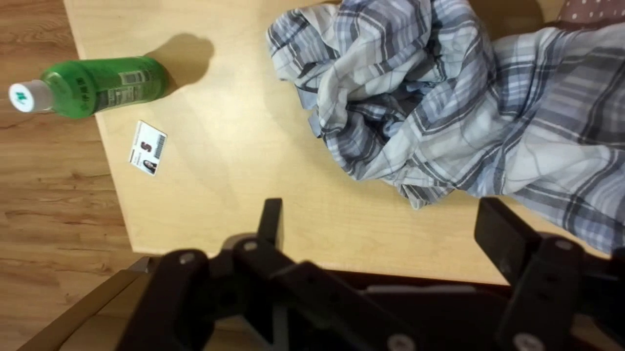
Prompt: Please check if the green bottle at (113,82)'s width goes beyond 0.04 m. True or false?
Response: true

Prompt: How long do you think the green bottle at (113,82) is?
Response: about 0.207 m

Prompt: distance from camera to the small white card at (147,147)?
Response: about 0.610 m

